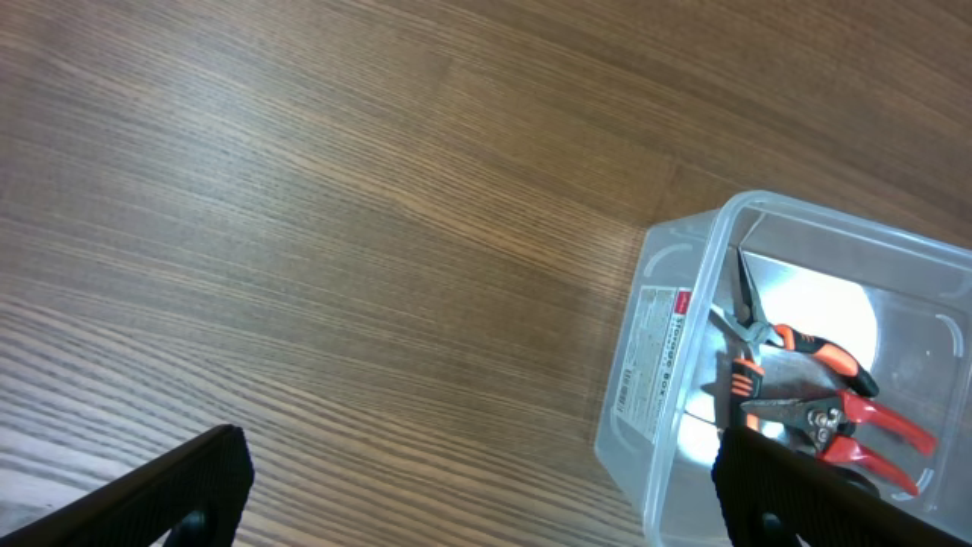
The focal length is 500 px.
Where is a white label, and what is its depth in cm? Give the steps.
Location: (653, 335)
Opposite edges: (634, 427), (666, 287)
Apparent size = √((666 - 634)² + (427 - 287)²) = 144 px
Physical size ≈ 7.9 cm
Depth = focal length · physical size / apparent size = 500 · 7.9 / 144 = 27.4 cm
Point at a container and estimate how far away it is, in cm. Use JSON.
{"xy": [866, 283], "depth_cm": 35.9}
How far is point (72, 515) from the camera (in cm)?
6.1
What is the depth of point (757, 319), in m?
0.332
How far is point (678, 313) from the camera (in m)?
0.249
